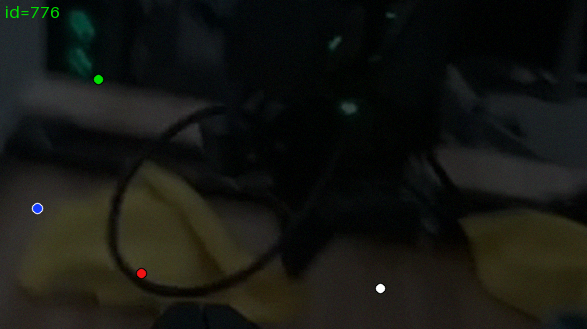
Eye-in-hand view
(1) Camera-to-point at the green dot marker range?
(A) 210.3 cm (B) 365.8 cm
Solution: (A) 210.3 cm
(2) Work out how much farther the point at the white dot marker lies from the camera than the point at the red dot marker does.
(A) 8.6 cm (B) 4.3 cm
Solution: (A) 8.6 cm
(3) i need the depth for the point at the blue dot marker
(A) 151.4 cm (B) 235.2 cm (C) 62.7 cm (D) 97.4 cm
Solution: (C) 62.7 cm
